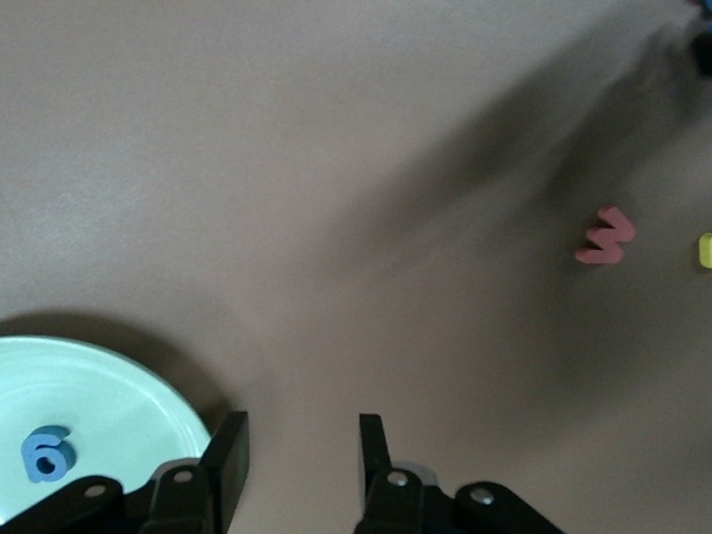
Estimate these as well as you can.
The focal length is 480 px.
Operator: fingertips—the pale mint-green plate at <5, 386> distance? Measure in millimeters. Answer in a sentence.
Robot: The Euclidean distance from the gripper fingertips to the pale mint-green plate at <5, 386> is 203 mm.
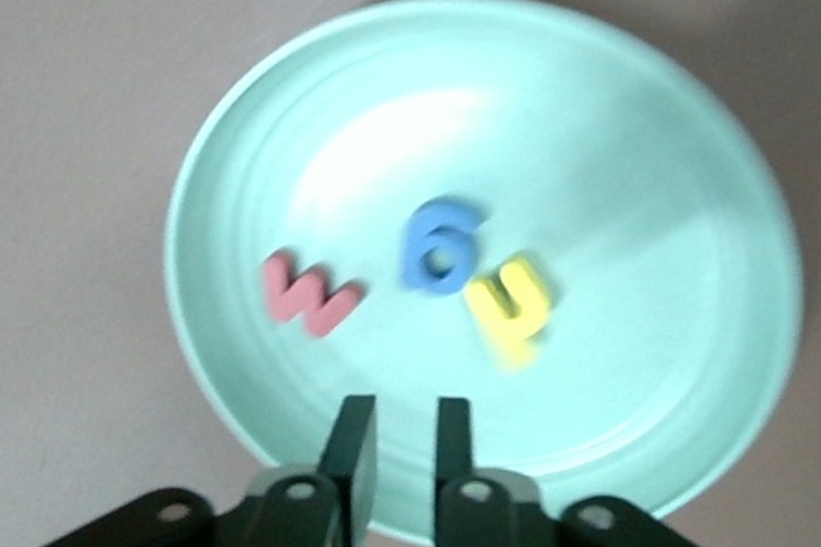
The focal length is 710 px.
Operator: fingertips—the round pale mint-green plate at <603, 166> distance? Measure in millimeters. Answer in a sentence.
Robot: The Euclidean distance from the gripper fingertips to the round pale mint-green plate at <603, 166> is 108 mm.
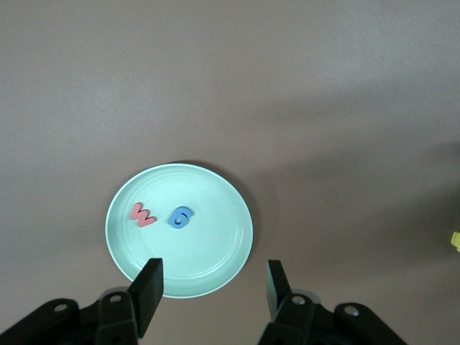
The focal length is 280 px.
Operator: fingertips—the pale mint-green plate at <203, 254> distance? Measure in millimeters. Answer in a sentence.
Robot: The Euclidean distance from the gripper fingertips to the pale mint-green plate at <203, 254> is 254 mm.
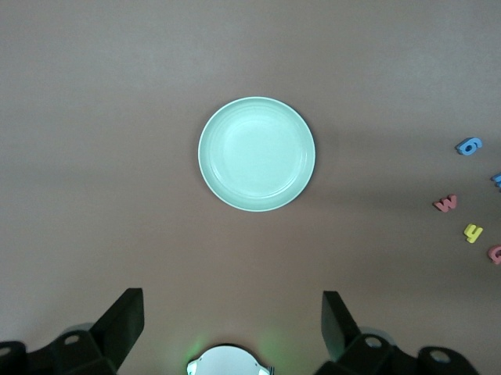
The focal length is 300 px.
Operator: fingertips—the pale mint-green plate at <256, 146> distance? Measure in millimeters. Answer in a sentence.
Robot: The Euclidean distance from the gripper fingertips to the pale mint-green plate at <256, 146> is 395 mm.
